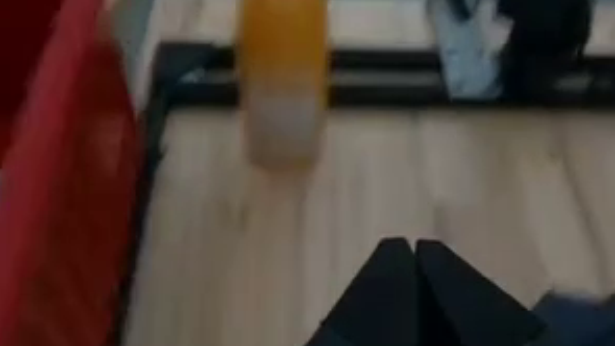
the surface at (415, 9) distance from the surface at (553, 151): 25 centimeters
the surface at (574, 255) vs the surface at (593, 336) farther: the surface at (574, 255)
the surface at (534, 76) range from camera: 66 centimeters
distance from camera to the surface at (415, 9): 79 centimeters
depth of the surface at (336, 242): 58 centimeters
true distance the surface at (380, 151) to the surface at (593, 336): 27 centimeters
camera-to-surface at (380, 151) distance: 65 centimeters
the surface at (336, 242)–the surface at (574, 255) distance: 21 centimeters
